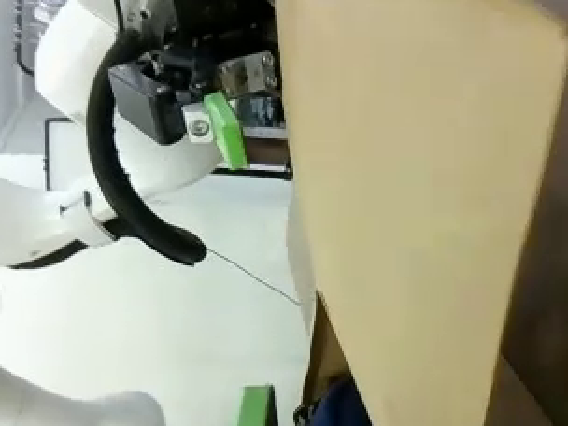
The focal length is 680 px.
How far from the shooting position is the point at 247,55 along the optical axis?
355mm

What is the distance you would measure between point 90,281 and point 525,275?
1.596 m

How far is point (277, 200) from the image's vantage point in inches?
77.83

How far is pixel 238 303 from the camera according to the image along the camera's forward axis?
1775 mm

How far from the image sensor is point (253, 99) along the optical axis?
0.368 m

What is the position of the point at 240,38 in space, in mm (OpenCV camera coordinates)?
(-25, -97, 370)

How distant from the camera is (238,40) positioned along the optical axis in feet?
1.215

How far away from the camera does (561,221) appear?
279mm

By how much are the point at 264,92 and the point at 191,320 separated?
4.710ft

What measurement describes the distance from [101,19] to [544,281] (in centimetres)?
31.2

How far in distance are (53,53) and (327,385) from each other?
292mm

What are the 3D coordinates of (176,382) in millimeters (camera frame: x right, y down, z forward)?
(-271, 417, 1635)

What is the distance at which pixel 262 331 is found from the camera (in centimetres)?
174.2

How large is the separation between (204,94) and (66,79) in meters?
0.161

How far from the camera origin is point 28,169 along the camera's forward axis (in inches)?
76.48

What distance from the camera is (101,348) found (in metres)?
1.662

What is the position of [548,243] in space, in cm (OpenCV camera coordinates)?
(11.9, 1.4, 28.9)
